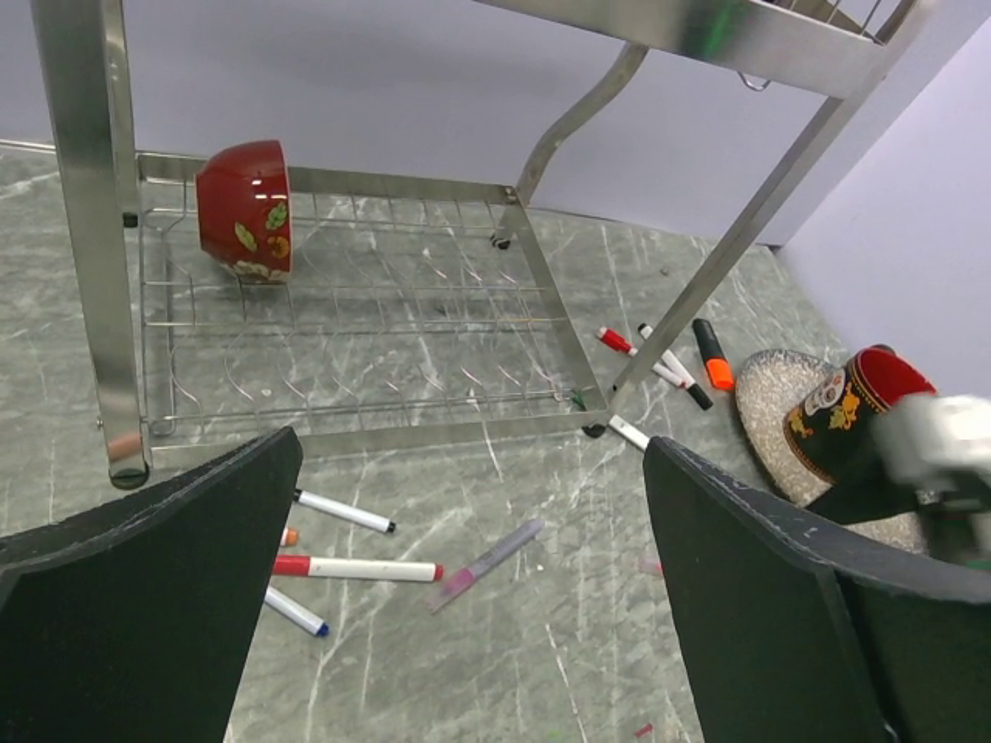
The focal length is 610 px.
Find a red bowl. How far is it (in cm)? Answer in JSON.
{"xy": [242, 184], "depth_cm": 44.2}
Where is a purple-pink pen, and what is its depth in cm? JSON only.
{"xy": [507, 545], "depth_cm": 46.4}
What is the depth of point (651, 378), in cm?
66.0
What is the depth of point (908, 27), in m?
0.308
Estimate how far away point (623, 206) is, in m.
0.844
